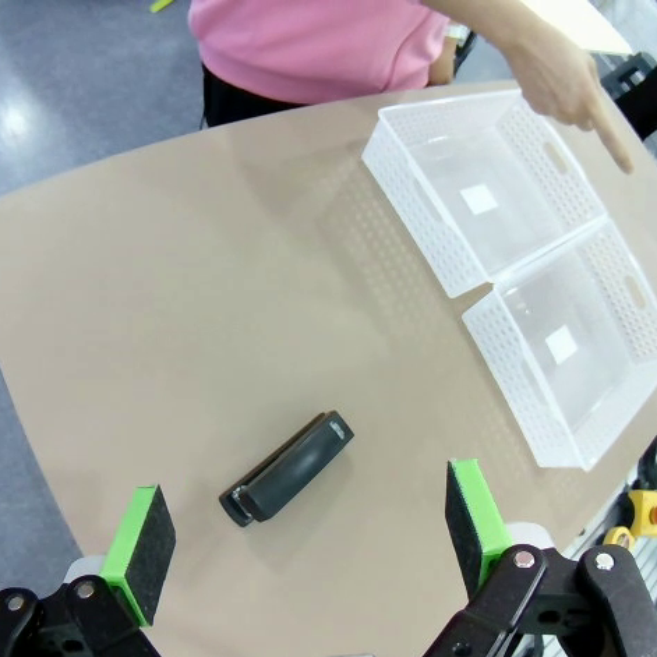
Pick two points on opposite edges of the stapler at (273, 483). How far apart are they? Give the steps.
True size ≈ 12.1 cm
Edges: (232, 517), (347, 424)
Size in the image = √((347 − 232)² + (517 − 424)²) = 148 px
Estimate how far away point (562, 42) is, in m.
0.325
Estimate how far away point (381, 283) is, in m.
0.509
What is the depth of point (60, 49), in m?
1.593
